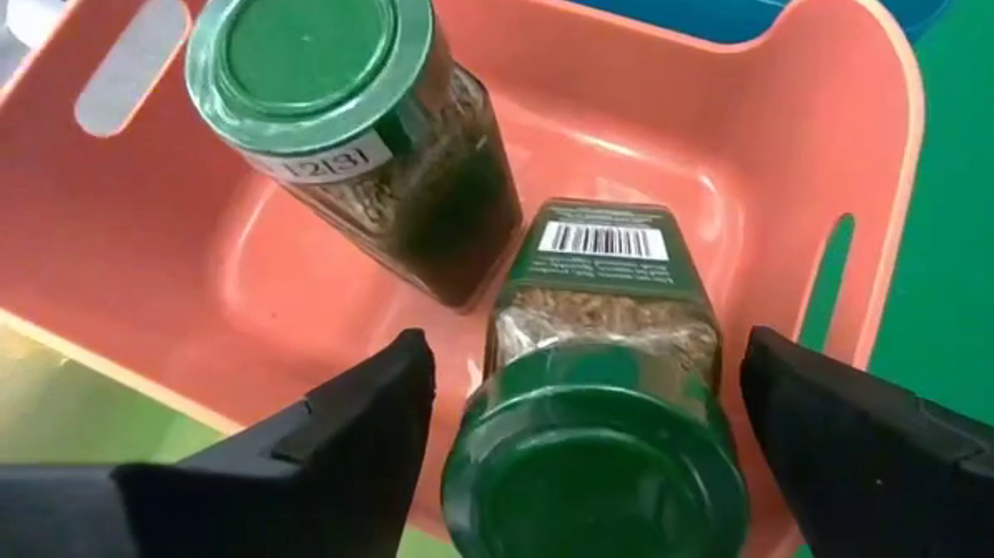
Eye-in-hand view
Along the approach direction, how far must the gripper still advance to reach the orange bin near 665,143? Measure in inches. A rough figure will do.
4 in.
does the gripper's pointing line pass within 0.8 in of the orange bin near 665,143
Write 1 for yes and 0 for no.
0
